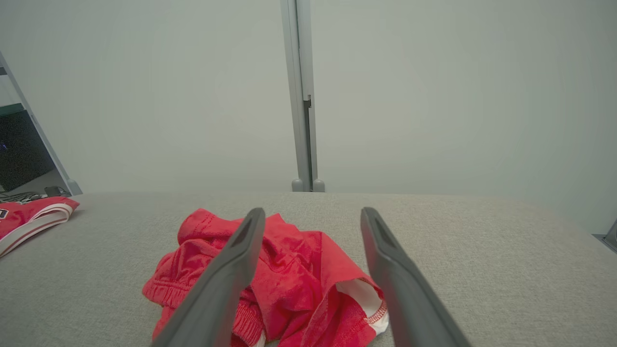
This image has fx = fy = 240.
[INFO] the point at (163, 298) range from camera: 18.3 cm.
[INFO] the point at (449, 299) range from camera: 23.8 cm.
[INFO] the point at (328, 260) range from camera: 21.4 cm.
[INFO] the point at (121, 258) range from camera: 31.7 cm.
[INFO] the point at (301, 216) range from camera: 38.4 cm.
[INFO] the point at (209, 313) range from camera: 6.0 cm.
